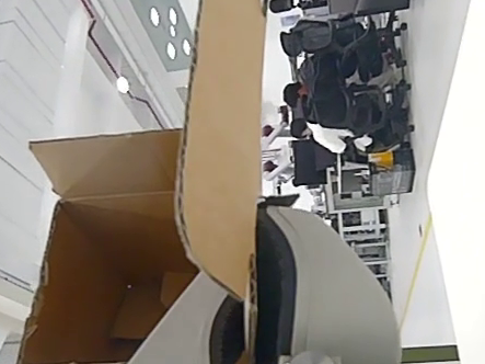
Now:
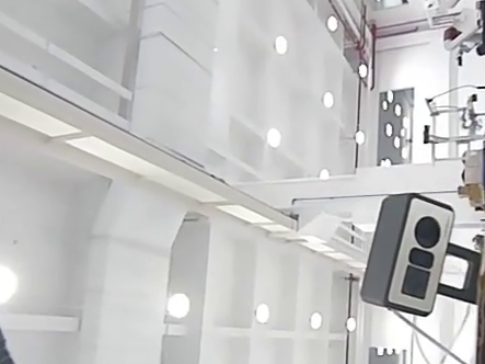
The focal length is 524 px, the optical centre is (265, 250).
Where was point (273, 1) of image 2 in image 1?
[108, 126]
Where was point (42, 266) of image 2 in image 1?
out of view
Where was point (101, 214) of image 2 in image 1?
out of view
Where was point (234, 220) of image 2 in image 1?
hidden
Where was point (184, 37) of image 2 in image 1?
[14, 153]
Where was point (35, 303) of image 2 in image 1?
out of view
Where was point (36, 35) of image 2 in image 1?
out of view
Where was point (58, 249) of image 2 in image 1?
out of view
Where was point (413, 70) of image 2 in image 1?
hidden
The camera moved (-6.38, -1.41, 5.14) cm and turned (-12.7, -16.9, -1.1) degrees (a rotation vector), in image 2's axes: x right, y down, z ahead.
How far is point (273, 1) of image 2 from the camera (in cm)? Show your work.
Same point in image 1: (108, 126)
Lens distortion: small
Corrected for the turn = (108, 126) rotated by (12.7, 16.9, 1.1) degrees = (265, 1)
Shift in x = 265 - 273 = -8 px, too small to triangulate
Depth by eye ≈ 548.9 cm
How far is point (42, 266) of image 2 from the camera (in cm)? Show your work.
Same point in image 1: out of view, so can't triangulate
Depth by eye ≈ 416.4 cm
